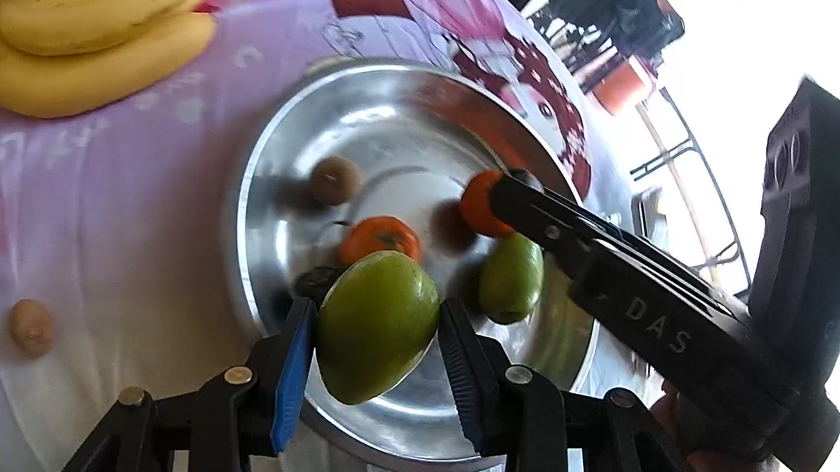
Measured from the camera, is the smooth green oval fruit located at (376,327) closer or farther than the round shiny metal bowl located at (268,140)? closer
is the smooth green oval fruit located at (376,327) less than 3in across yes
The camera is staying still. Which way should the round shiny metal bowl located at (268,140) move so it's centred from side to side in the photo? right
